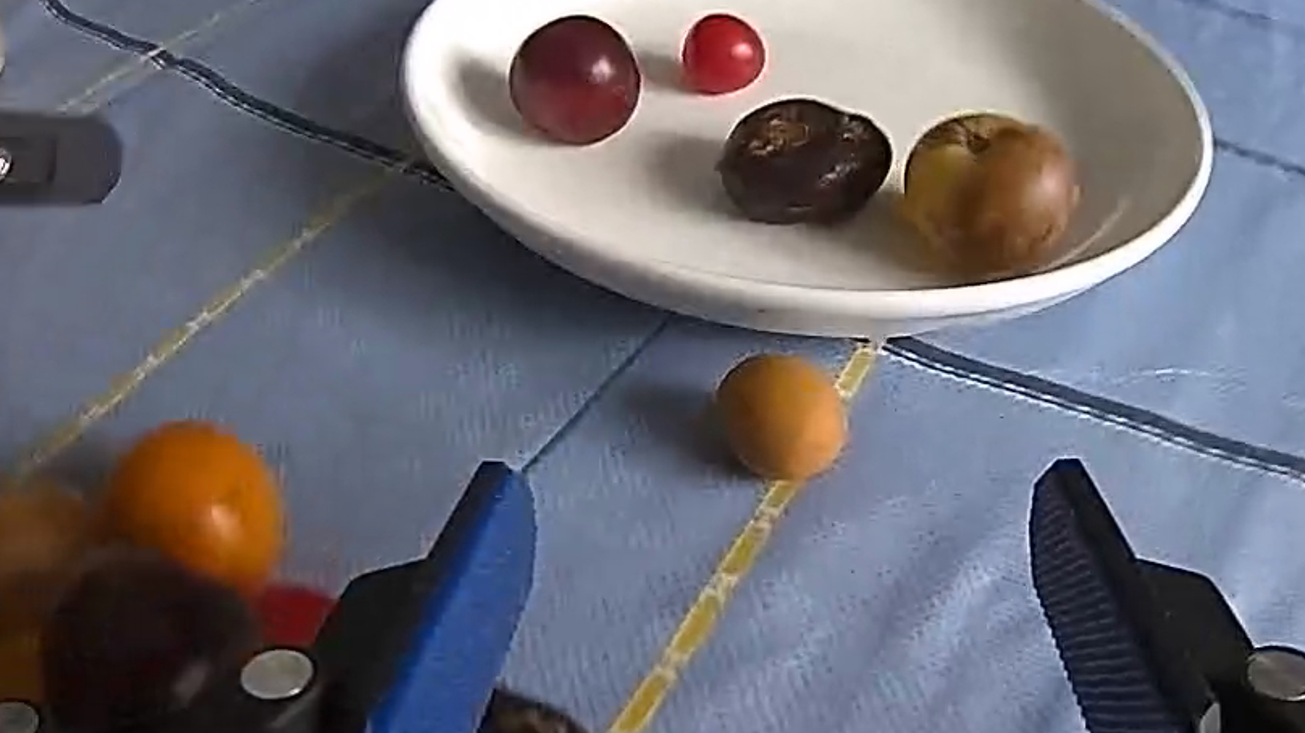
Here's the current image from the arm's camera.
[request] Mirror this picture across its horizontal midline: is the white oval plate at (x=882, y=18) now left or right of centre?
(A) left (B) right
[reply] (B)
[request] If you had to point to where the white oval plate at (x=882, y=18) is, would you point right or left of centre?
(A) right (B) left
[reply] (A)
